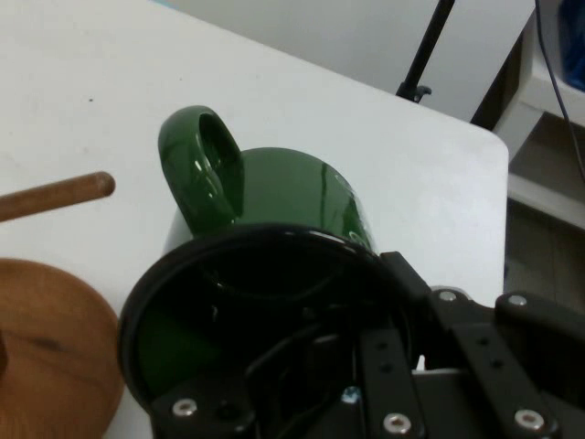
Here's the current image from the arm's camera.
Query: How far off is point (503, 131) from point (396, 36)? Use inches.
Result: Just about 12.0 in.
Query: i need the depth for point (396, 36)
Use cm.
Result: The camera is 92.8 cm from point (396, 36).
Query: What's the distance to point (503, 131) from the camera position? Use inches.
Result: 42.2 in.
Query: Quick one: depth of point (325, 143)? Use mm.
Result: The camera is 526 mm from point (325, 143).
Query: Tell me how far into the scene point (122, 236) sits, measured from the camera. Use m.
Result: Looks like 0.393 m.
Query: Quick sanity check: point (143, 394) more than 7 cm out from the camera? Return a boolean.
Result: True
